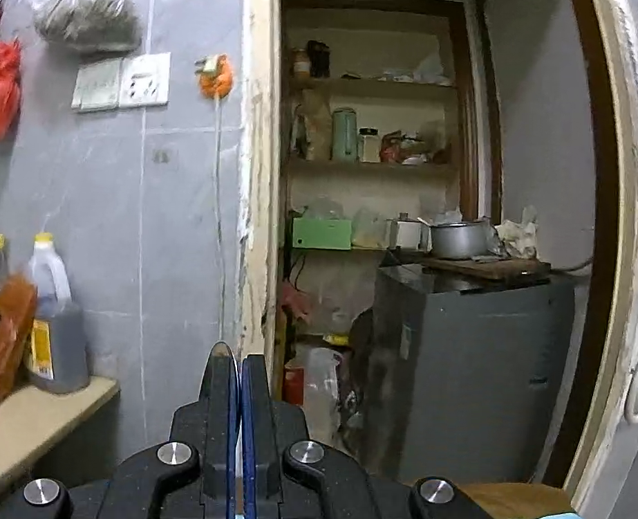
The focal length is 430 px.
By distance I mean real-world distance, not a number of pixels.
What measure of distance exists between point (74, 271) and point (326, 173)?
1.48 meters

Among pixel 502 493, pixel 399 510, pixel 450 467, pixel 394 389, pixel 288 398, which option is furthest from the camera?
pixel 288 398

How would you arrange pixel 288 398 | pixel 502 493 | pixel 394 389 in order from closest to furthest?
pixel 502 493, pixel 394 389, pixel 288 398

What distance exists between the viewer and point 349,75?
189.4 cm

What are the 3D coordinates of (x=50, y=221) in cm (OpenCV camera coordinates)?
(-45.8, -6.8, 62.5)

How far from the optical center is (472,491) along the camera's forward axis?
1.293ft

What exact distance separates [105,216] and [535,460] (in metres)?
1.34

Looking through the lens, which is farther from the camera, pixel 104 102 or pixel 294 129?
pixel 294 129

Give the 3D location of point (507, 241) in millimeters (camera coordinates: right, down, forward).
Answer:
(654, -61, 1365)

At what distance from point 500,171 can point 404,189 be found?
19.51 inches

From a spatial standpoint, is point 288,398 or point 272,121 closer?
point 272,121

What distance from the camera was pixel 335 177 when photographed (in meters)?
1.98

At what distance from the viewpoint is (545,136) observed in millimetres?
1262

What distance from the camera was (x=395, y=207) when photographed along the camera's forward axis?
78.89 inches

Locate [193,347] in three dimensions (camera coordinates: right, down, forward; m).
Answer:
(-0.199, 0.142, 0.651)

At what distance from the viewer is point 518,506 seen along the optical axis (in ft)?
1.19

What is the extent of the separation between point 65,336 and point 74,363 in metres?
0.05

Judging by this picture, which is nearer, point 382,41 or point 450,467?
point 450,467

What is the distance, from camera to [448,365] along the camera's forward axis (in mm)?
1027

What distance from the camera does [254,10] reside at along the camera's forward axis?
60.3 centimetres

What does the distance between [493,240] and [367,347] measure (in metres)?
0.61

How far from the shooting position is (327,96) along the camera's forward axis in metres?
1.92

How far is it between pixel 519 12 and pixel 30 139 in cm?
162.5
